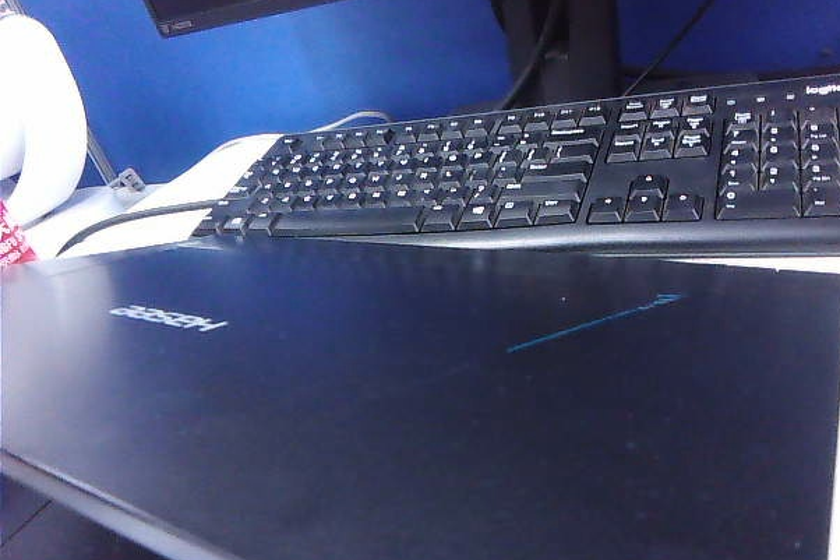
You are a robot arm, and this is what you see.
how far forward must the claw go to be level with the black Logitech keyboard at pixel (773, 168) around 261 mm
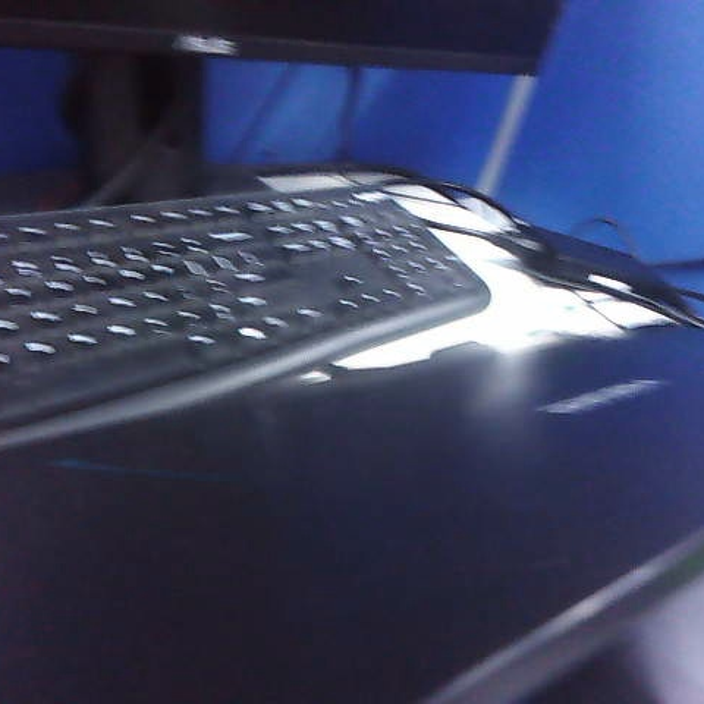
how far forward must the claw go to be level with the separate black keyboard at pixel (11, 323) around 216 mm
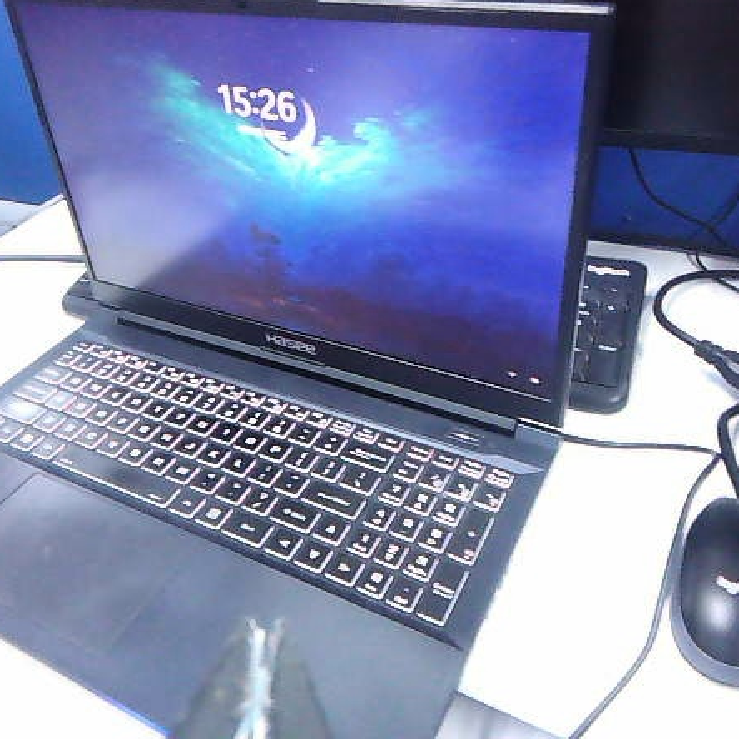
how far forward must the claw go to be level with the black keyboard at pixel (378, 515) around 234 mm
